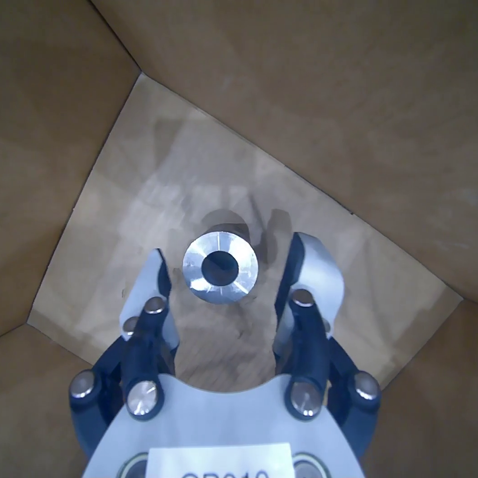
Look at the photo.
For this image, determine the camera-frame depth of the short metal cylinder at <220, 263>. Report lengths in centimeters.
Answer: Around 11.7 centimeters.
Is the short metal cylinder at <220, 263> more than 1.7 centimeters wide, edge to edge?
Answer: yes
